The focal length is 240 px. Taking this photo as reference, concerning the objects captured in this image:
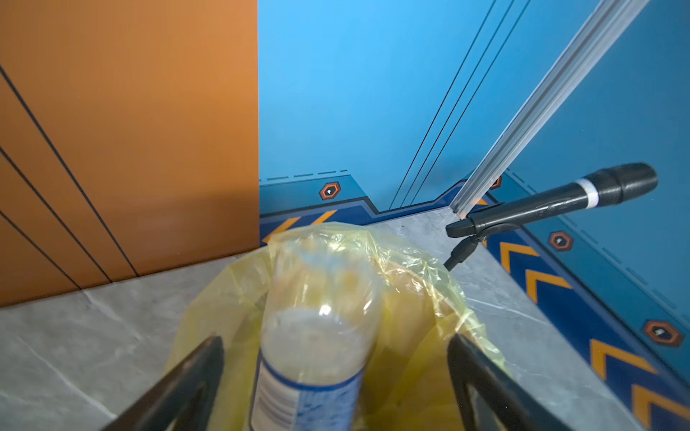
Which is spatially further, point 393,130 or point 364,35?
point 393,130

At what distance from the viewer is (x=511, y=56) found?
424 millimetres

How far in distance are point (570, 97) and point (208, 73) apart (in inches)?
26.12

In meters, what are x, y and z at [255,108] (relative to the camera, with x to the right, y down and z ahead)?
(-0.102, -0.120, 0.302)

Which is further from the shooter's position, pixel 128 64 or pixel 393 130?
pixel 393 130

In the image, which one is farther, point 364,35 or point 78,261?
point 78,261

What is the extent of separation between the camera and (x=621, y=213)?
0.455 metres

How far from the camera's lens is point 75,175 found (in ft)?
0.885

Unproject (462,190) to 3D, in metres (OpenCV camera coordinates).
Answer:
(0.364, -0.057, 0.701)

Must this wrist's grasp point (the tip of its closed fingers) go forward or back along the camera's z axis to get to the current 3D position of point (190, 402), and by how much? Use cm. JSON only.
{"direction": "back", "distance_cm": 1.9}

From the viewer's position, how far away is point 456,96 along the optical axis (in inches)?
17.18

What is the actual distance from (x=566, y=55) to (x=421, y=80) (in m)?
0.336

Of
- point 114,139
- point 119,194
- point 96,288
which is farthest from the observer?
point 96,288

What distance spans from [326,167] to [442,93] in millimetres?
234

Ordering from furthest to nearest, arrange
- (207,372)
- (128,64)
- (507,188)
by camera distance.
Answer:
1. (507,188)
2. (128,64)
3. (207,372)

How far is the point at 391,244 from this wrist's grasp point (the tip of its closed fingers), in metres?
0.135

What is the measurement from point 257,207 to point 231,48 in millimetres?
228

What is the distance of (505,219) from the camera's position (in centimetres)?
33.5

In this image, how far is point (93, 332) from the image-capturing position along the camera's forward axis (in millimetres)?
336

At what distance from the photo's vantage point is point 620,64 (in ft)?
1.402

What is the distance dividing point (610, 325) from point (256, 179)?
0.739 meters

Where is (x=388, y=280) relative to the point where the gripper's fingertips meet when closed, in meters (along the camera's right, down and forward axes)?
(0.046, 0.005, 0.117)

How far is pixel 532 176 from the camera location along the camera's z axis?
0.574 m

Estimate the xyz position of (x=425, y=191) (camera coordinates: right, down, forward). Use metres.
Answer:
(0.230, -0.049, 0.630)

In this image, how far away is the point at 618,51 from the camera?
42.7cm

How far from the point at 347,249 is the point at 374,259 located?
0.027m

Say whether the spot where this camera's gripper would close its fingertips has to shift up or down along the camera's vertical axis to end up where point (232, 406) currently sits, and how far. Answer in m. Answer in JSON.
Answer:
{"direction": "down", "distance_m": 0.058}
